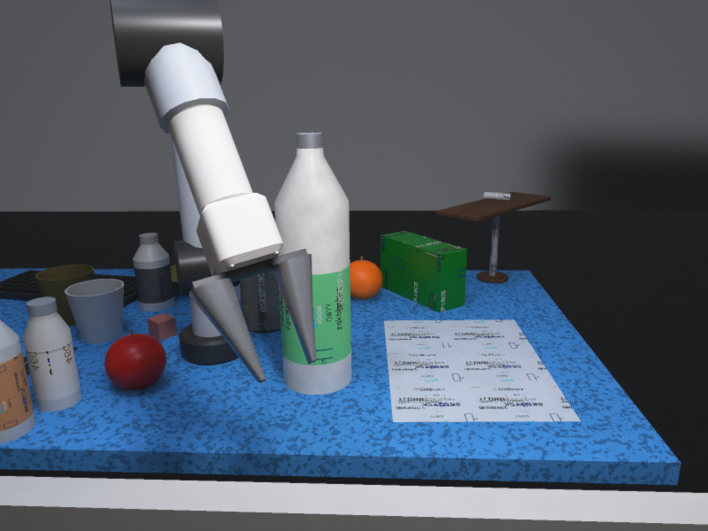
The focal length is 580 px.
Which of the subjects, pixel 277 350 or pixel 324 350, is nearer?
pixel 324 350

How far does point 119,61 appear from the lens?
1.392 ft

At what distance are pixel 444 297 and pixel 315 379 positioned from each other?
0.34m

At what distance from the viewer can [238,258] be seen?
1.323 ft

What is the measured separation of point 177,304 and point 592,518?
873 mm

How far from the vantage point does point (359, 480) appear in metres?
1.65

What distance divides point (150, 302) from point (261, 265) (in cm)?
62.1

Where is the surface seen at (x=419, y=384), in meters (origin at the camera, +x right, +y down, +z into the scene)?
(0.082, 0.151, 0.728)

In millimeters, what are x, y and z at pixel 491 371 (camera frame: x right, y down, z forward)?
(182, 140, 760)

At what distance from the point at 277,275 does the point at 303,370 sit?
0.29 m

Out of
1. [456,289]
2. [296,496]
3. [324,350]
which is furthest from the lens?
[456,289]

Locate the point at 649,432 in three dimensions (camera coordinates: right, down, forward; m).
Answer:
(0.319, 0.180, 0.622)

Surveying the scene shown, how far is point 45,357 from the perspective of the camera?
2.160 ft

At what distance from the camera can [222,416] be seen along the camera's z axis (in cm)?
66.4

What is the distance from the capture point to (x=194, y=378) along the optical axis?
753mm

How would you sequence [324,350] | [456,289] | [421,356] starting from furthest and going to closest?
[456,289] > [421,356] > [324,350]

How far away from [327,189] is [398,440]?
0.936 feet

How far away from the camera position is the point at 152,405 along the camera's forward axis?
2.257 feet

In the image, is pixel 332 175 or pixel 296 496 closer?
pixel 296 496

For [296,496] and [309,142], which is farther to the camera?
[309,142]

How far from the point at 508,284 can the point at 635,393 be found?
131.3cm

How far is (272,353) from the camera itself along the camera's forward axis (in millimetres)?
821

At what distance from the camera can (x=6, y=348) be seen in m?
0.60
